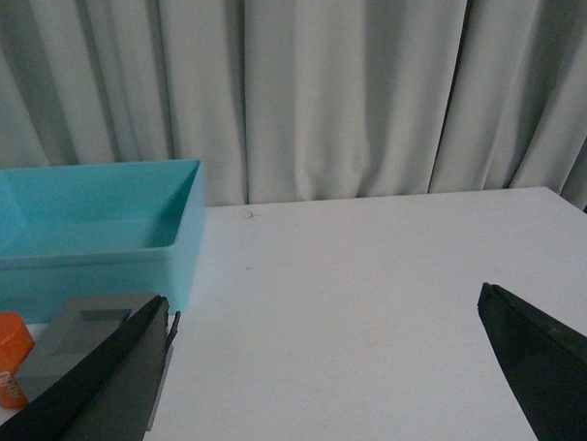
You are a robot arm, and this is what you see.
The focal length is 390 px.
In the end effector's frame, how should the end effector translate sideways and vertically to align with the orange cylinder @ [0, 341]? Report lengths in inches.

Left 9.7in, down 7.5in

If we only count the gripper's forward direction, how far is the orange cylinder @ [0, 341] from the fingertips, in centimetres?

15.2cm

